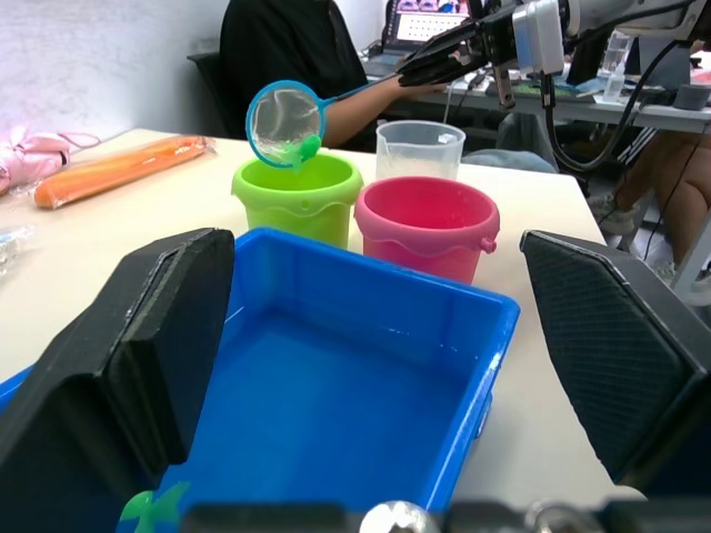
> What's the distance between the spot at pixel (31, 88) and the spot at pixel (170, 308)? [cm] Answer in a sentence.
The distance of the spot at pixel (31, 88) from the spot at pixel (170, 308) is about 76.3 cm.
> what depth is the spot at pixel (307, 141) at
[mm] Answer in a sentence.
The range from the camera to the spot at pixel (307, 141) is 378 mm.
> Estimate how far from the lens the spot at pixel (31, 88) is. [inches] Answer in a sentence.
The distance from the camera to the spot at pixel (31, 88) is 24.6 in.
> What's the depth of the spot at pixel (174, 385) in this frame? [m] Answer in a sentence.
The range from the camera to the spot at pixel (174, 385) is 0.064 m.
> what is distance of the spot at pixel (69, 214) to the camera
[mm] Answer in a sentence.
From the viewpoint of this photo, the spot at pixel (69, 214) is 514 mm away.
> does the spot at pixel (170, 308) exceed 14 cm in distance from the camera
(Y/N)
N
